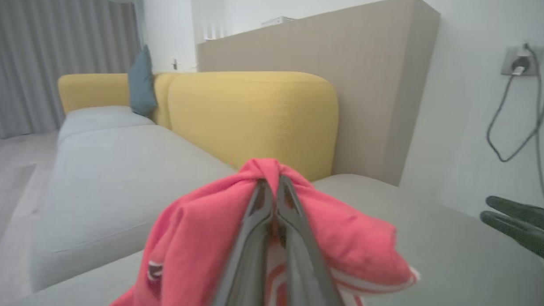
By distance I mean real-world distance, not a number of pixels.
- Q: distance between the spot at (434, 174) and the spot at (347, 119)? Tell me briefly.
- It's about 0.395 m.
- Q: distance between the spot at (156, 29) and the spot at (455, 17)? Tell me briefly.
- It's about 2.653 m.
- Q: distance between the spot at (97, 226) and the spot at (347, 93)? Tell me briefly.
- It's about 0.830 m.
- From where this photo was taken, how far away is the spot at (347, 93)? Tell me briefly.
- Around 0.785 m.
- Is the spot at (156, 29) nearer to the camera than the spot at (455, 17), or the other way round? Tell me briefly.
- The spot at (455, 17).
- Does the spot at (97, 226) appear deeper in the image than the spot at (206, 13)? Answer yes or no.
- No
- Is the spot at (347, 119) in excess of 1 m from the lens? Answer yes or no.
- No
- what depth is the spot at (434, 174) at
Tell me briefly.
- I'd say 0.797 m.
